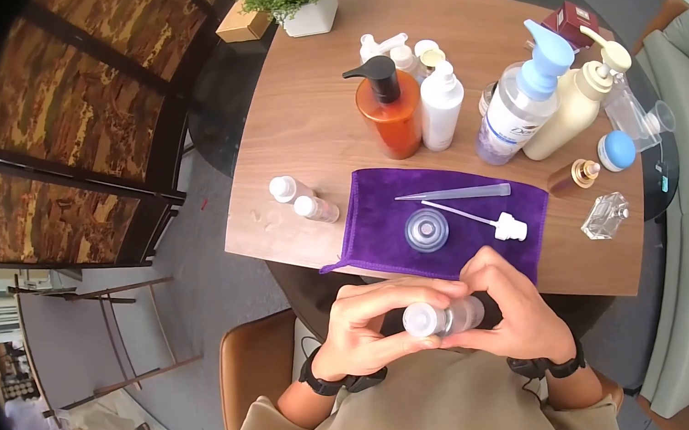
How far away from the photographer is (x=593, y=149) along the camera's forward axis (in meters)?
0.307

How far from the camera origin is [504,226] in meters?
0.326

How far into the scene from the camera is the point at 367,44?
287 millimetres

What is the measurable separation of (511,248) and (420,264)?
0.419ft

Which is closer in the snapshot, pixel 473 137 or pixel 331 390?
pixel 331 390

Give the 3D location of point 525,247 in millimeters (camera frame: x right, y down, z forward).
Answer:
(244, 43, 324)

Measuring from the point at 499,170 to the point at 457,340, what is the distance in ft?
0.845

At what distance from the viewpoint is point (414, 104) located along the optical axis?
0.286 meters

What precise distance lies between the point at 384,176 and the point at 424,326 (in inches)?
9.66

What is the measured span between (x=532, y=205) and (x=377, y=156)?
9.42 inches

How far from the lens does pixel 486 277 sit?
21.1 centimetres

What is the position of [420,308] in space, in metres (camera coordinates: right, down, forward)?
(0.055, 0.070, 0.198)

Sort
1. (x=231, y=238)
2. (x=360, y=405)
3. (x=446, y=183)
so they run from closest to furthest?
1. (x=360, y=405)
2. (x=446, y=183)
3. (x=231, y=238)

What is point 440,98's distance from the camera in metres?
0.237

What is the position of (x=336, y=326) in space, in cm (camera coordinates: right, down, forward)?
(-0.9, 9.7, 23.4)

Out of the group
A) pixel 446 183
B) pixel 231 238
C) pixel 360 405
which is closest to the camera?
pixel 360 405

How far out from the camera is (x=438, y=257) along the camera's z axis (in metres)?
0.369

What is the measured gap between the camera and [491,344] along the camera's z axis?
22.5 cm

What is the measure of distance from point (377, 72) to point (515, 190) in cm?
25.9

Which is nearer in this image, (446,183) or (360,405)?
(360,405)

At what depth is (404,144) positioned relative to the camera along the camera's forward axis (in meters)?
0.356

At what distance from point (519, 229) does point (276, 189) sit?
0.314 metres
